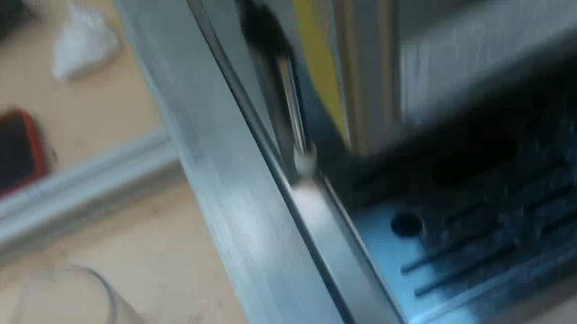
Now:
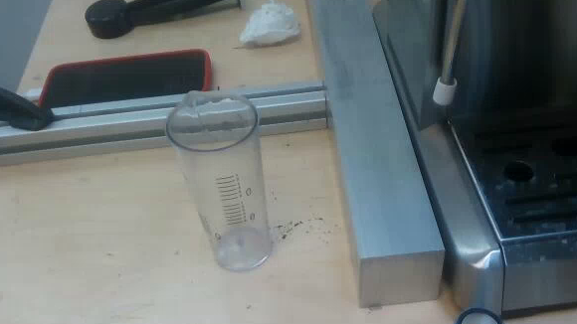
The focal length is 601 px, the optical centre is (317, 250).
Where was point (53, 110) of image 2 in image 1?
out of view
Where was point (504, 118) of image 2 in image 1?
[376, 154]
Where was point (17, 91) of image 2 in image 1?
out of view
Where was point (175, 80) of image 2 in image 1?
[0, 163]
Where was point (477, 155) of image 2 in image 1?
[359, 215]
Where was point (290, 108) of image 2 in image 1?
[143, 175]
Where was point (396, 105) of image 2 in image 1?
[258, 161]
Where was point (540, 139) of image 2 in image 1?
[419, 172]
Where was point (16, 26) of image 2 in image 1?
out of view
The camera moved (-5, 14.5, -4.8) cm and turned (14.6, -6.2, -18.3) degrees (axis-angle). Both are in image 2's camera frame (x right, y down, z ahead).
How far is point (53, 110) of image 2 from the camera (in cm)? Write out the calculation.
Same point in image 1: out of view, so can't triangulate
Depth by eye ~ 50.2 cm
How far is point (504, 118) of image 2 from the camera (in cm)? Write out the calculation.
Same point in image 1: (376, 154)
Lens distortion: small
Corrected for the turn = (376, 154) rotated by (-14.6, 6.2, 18.3) degrees = (445, 340)
Parallax in y = 340 - 118 = 222 px
Pixels from centre = 340 - 250 = 90 px
Depth = (focal length * move down - pixels from centre * move ahead) / parallax = (601 * 14.5 - 90 * (-4.8)) / 222 = (8714.5 - (-432)) / 222 = 9146.5 / 222 = 41.2 cm
